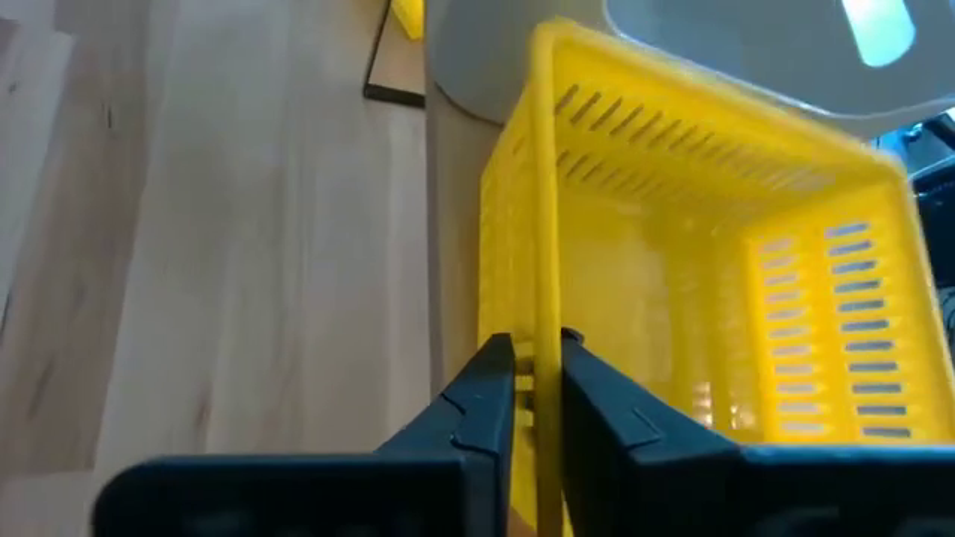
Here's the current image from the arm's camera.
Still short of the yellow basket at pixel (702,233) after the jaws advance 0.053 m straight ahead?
yes
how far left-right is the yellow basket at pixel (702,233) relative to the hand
8 cm to the right, approximately.
